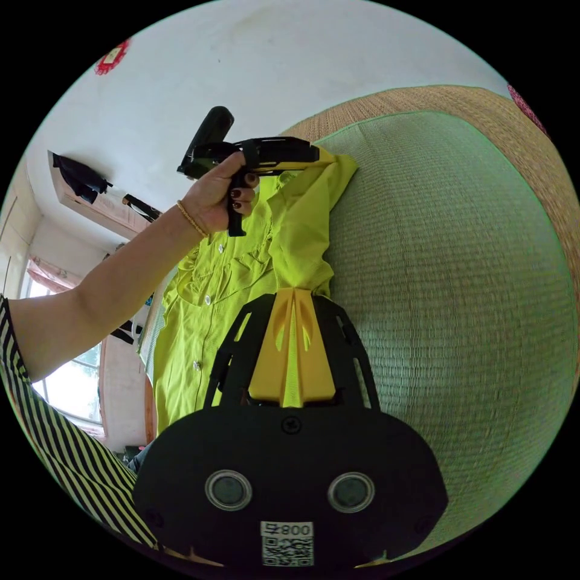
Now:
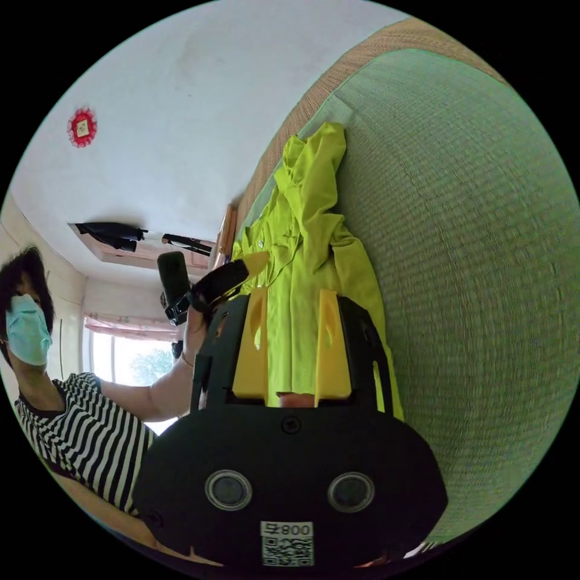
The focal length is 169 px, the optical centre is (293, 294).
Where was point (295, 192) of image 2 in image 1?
[279, 210]
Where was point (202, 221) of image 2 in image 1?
[167, 194]
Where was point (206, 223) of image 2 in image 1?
[172, 197]
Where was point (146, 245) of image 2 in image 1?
[106, 200]
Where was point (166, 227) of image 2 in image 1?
[131, 188]
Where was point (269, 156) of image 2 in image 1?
hidden
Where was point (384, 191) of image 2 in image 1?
[372, 264]
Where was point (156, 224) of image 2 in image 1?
[122, 181]
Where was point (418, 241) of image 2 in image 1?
[388, 331]
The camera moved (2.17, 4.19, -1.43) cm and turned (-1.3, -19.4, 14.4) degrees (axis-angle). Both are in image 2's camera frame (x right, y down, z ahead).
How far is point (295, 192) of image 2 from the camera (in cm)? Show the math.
Match in image 1: (279, 210)
Lens distortion: too large to triangulate
Depth ≈ 26.2 cm
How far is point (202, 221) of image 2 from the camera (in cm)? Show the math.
Match in image 1: (167, 194)
Lens distortion: too large to triangulate
Depth ≈ 102.6 cm
